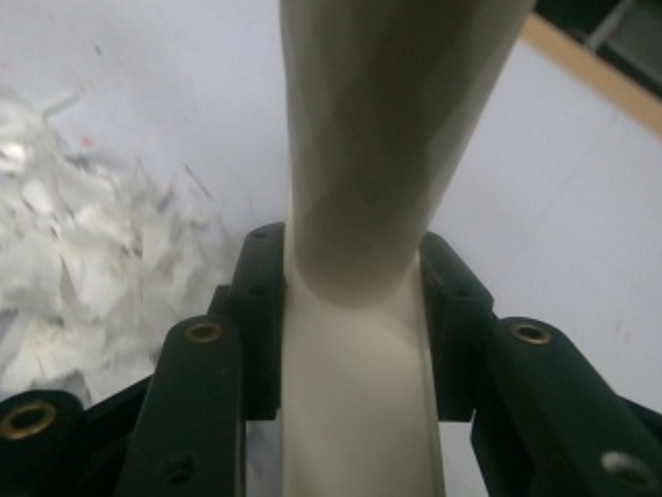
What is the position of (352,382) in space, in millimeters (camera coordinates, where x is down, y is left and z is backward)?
(23, -4, -79)

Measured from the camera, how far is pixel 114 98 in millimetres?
213

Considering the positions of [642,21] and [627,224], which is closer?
[627,224]

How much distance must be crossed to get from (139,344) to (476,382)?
12.3 centimetres

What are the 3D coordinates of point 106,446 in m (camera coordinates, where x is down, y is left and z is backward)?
(0.028, 0.032, -0.062)

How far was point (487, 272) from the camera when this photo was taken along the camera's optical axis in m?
0.226

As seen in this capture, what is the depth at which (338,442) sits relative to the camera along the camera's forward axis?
0.238 ft

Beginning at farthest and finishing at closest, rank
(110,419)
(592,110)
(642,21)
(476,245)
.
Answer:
1. (642,21)
2. (592,110)
3. (476,245)
4. (110,419)

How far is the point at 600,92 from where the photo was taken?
37.9 cm

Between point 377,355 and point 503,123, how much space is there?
25.5 centimetres

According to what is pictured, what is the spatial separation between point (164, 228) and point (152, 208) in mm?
11

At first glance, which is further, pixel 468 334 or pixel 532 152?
pixel 532 152

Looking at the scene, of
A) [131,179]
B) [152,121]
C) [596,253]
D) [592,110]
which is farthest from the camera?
[592,110]

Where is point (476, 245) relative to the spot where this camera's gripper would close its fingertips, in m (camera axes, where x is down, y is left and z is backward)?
(-0.008, -0.072, -0.121)

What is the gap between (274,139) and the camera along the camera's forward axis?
22.9 cm

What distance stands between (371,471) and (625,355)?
20.8 centimetres

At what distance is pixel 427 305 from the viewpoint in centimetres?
8.9

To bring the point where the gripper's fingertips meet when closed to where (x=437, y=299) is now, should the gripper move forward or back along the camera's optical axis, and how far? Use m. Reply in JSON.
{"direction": "back", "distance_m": 0.029}

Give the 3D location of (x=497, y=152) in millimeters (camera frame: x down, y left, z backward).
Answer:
(-58, -100, -277)

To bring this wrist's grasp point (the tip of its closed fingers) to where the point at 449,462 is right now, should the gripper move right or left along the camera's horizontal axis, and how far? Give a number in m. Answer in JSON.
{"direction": "right", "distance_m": 0.043}

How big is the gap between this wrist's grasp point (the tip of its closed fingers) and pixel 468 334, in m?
0.040

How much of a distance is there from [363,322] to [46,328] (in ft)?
0.406

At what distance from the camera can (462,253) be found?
0.228 meters

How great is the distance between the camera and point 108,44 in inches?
9.08

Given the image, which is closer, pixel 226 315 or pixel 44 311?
pixel 226 315

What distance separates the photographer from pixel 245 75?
24.8 cm

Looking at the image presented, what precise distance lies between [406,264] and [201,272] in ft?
0.375
